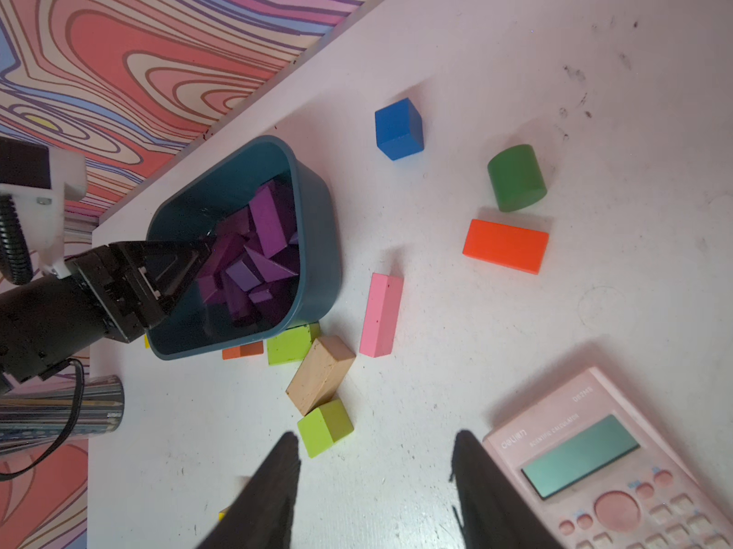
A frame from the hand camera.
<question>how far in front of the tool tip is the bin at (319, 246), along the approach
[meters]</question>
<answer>about 0.185 m</answer>
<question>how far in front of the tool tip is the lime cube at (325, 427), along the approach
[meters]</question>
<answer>about 0.113 m</answer>
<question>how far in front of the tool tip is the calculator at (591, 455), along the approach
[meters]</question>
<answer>about 0.052 m</answer>
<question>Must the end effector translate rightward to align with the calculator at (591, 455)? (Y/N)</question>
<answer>Y</answer>
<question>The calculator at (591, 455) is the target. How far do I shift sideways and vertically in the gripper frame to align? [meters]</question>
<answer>0.123 m to the right, then 0.077 m down</answer>
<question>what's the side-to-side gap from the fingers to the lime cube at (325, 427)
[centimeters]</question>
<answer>4.2 cm to the left</answer>
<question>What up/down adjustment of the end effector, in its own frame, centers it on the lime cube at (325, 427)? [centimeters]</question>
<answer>13.2 cm down</answer>
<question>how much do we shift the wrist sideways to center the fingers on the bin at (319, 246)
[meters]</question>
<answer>0.050 m to the left</answer>
